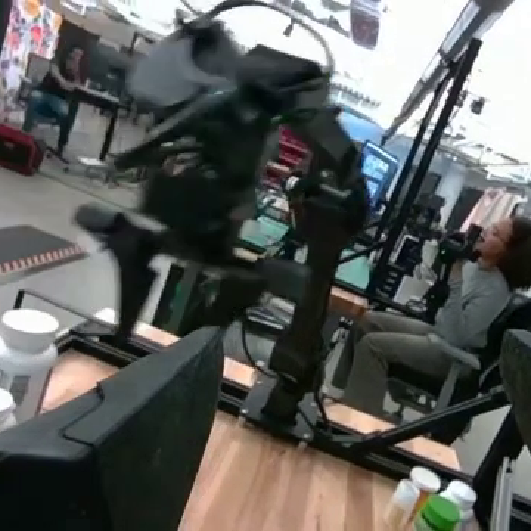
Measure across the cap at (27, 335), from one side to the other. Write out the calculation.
True size ≈ 4.5 cm
Edges: (24, 350), (33, 309)
Apparent size = sqrt((33 - 24)^2 + (350 - 309)^2) = 42 px
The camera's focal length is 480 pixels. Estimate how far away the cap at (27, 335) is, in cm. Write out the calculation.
Distance from the camera = focal length * true size / apparent size = 480 * 4.5 / 42 = 51.4 cm
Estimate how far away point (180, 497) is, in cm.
8.3
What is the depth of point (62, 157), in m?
5.188
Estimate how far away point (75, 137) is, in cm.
515.0
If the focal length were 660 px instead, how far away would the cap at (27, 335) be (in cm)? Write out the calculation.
Distance from the camera = focal length * true size / apparent size = 660 * 4.5 / 42 = 70.7 cm
